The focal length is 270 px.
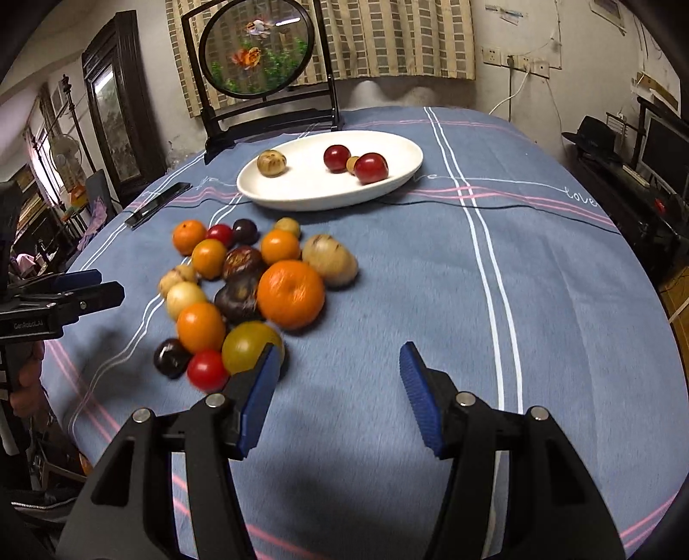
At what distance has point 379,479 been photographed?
0.352 ft

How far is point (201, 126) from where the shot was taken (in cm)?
121.6

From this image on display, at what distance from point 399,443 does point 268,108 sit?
4.718 feet

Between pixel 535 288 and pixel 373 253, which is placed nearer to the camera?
pixel 535 288

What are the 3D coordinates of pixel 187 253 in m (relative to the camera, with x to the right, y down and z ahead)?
(-0.179, -0.032, 0.273)

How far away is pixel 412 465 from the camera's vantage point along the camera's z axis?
11.0 centimetres

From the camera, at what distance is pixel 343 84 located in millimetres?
959

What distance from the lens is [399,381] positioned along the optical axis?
0.146 m

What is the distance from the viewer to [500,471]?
94 millimetres

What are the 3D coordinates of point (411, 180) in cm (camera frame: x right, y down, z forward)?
(8.9, -12.6, 30.8)

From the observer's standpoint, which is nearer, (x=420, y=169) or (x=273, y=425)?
(x=273, y=425)

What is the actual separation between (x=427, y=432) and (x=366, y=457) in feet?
0.207

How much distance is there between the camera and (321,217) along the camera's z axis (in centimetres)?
27.8

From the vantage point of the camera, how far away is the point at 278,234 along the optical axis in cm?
22.0

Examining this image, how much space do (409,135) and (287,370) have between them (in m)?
0.454

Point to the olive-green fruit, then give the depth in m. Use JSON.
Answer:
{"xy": [248, 345], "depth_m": 0.141}

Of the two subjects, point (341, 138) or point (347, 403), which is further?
point (341, 138)

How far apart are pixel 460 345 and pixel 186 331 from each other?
0.185m
